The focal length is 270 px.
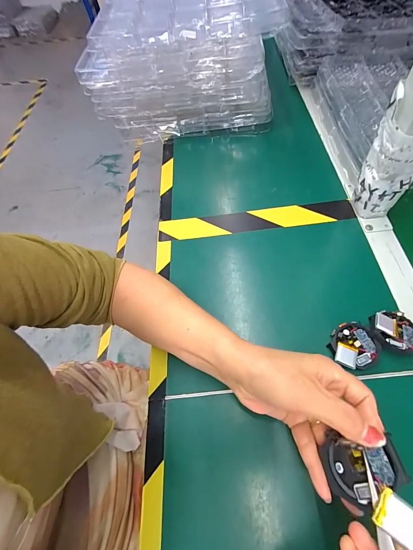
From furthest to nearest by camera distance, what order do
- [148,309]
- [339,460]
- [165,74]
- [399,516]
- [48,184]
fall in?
1. [48,184]
2. [165,74]
3. [148,309]
4. [339,460]
5. [399,516]

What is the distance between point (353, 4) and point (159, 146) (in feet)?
4.00

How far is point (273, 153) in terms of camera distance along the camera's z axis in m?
0.53

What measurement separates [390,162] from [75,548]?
1.786 ft

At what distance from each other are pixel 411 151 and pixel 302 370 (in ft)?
0.85

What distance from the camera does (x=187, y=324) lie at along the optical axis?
27.0 cm

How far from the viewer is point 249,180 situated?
1.905ft

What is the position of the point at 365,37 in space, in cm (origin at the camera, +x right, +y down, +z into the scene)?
(31.4, -46.9, 47.7)

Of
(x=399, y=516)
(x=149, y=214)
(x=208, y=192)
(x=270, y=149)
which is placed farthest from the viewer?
(x=149, y=214)

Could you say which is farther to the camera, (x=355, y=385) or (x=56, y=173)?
(x=56, y=173)

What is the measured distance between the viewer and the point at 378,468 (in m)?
0.19

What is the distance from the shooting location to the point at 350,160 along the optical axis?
41.3 cm

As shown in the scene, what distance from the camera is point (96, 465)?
363 millimetres

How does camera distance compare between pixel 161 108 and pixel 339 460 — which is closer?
pixel 339 460

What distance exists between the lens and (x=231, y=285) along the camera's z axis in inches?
13.95

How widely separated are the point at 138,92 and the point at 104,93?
2.10 inches

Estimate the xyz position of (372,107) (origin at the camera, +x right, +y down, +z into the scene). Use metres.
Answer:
(0.300, -0.303, 0.444)

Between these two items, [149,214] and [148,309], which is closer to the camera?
[148,309]

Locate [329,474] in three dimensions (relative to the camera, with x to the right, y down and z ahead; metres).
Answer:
(0.091, 0.145, 0.204)

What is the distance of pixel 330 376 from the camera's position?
217 millimetres

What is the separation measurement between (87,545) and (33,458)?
0.648 feet

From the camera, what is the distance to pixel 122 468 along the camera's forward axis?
0.39m

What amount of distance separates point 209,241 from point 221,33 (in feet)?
1.03
